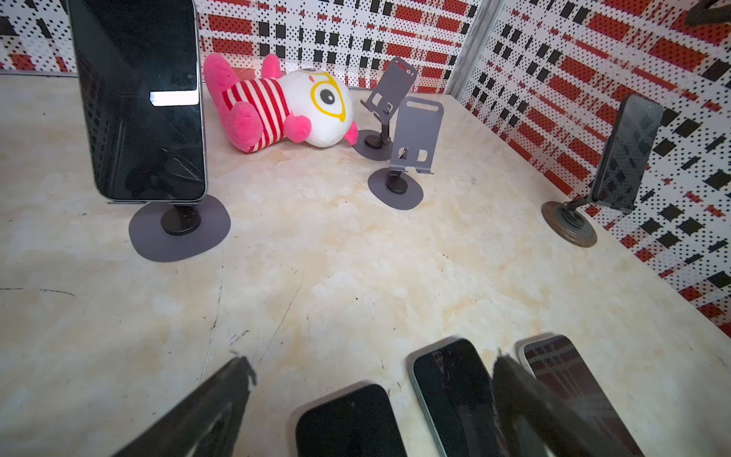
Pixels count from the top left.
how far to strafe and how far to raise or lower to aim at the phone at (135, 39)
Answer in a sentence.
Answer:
Jog 16.3 centimetres left and 11.7 centimetres up.
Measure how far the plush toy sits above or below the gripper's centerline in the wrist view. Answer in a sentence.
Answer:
Move 6.8 centimetres up.
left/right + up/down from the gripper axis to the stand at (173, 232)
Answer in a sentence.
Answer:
Go 18.8 centimetres left and 2.9 centimetres down.
